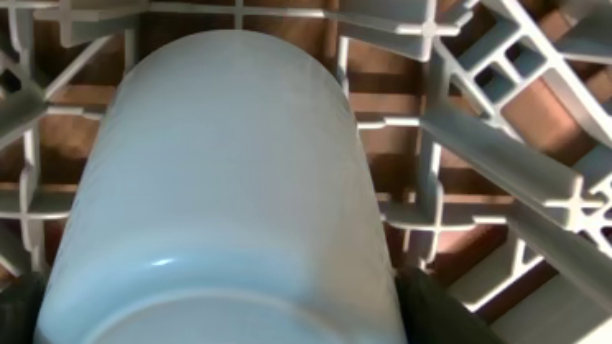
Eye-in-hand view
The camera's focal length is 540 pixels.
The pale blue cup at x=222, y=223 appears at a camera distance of 7.7 cm.
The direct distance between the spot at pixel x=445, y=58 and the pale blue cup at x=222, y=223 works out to 14.2 cm.
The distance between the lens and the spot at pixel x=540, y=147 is 23.0 cm.
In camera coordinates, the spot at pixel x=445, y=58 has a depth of 19.6 cm.
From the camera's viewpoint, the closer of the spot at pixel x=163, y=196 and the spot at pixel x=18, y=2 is the spot at pixel x=163, y=196.
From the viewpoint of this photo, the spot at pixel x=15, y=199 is 18.7 cm away.
